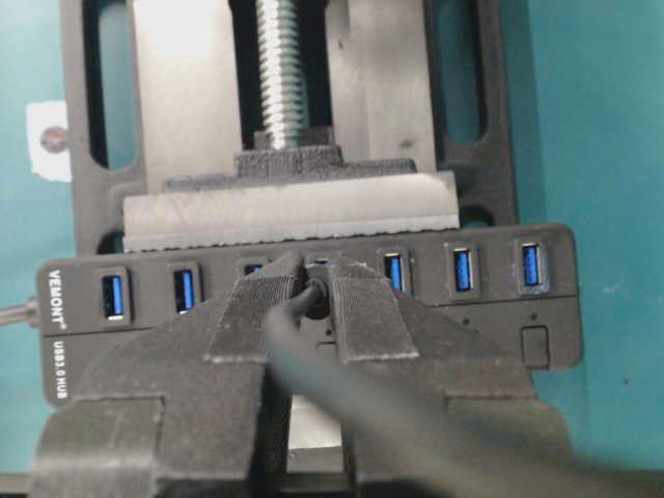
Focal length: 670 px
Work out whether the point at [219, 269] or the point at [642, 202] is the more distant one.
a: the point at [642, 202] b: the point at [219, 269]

a

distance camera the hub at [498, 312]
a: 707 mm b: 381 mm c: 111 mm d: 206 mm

d

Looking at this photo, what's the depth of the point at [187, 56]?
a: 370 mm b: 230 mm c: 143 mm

b

